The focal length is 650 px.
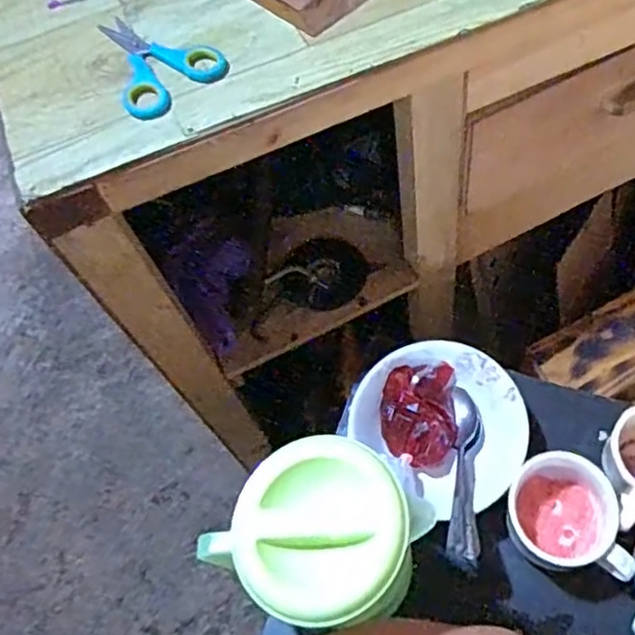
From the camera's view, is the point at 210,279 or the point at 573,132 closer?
the point at 573,132

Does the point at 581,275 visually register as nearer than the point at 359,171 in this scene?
No

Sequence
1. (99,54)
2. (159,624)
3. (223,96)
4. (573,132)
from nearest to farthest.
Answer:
(223,96) → (99,54) → (573,132) → (159,624)

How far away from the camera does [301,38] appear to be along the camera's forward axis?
48.9 centimetres

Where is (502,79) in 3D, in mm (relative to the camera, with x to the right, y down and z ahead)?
(158, -204, 527)

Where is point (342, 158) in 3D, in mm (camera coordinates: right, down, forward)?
(30, -188, 758)

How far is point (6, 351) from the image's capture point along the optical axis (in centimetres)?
166.3

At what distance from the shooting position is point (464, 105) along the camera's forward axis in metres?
0.535

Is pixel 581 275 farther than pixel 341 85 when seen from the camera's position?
Yes

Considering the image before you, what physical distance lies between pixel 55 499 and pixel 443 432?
115.3 cm

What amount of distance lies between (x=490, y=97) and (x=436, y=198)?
125 mm

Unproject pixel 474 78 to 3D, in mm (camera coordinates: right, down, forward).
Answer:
(130, -199, 514)

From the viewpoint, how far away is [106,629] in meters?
1.356

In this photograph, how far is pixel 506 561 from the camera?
22.33 inches

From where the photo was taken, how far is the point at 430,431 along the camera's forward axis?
0.592 m

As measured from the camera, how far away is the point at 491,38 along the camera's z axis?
0.485 meters

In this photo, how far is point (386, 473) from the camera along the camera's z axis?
43.2 cm

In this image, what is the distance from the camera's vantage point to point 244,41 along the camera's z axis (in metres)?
0.498

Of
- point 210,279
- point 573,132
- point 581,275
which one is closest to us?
point 573,132

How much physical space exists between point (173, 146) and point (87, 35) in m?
0.151

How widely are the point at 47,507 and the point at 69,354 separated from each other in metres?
0.339

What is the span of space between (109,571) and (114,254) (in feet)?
3.522

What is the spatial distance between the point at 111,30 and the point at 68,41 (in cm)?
3.5
